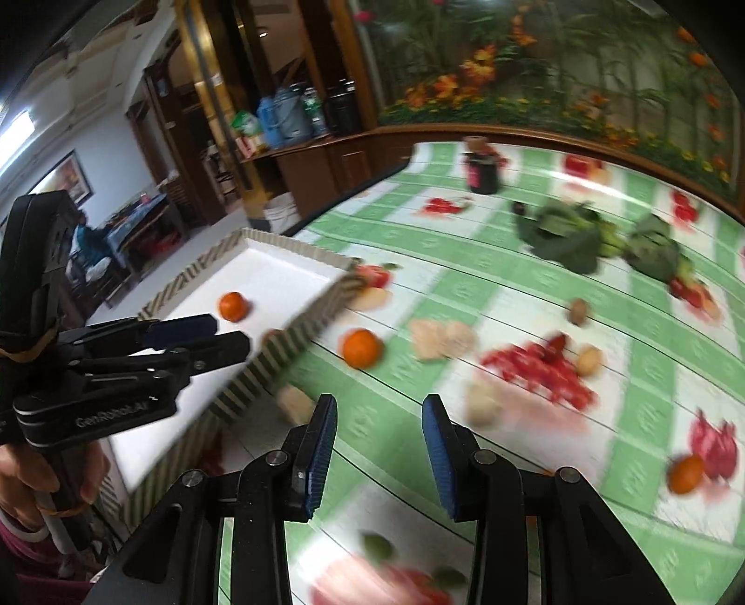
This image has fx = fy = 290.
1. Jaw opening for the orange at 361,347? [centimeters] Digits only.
3.3
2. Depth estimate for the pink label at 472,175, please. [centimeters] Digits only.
37.6
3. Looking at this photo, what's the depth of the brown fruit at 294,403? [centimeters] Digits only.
18.2
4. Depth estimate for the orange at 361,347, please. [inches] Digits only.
8.2
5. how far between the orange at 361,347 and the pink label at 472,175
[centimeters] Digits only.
34.2
